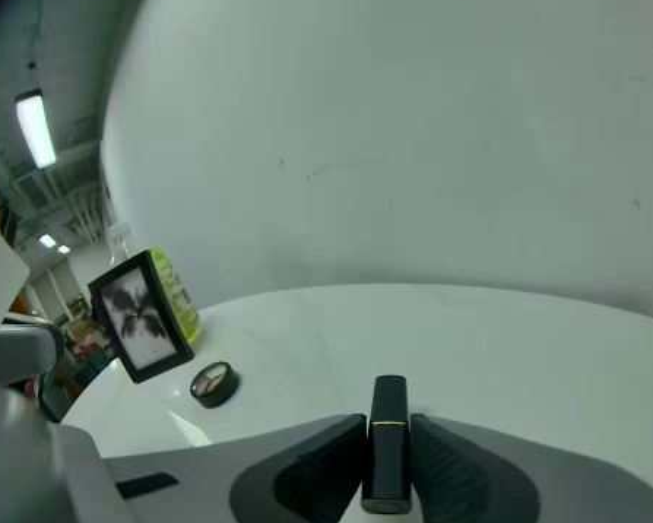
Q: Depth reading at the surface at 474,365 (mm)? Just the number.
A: 143
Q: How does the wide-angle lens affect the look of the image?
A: The view is distorted, with straight edges appearing curved and things at the left leaning over.
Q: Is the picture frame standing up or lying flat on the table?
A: Standing up
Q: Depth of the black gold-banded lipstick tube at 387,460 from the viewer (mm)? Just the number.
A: 78
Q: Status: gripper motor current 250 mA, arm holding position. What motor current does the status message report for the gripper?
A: The gripper motor current is reported as 250 mA.
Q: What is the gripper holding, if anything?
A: A black tube with a gold band
